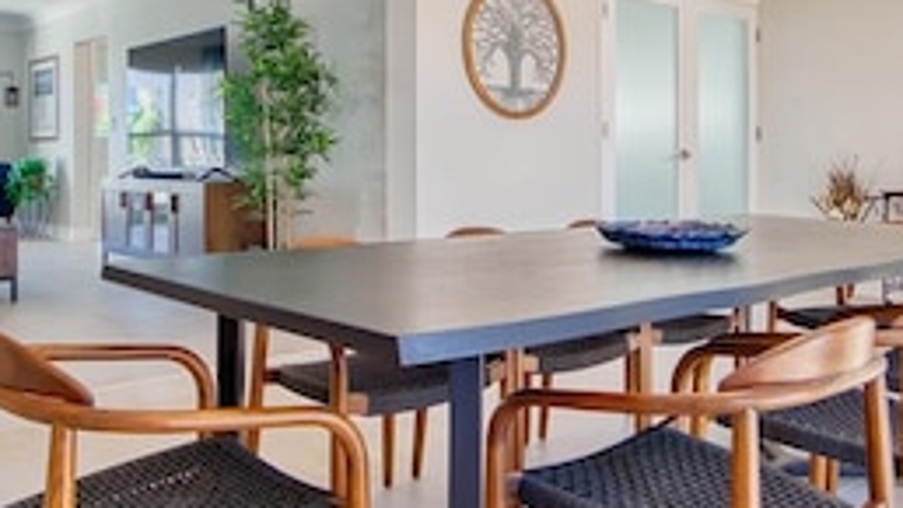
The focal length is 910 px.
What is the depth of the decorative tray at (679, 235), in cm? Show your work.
Edges: (598, 233), (746, 233)
Physical size: about 36.9 cm
Size in pixels = 746 - 598 = 148 px
Depth = focal length * physical size / size in pixels = 910 * 36.9 / 148 = 226.9 cm
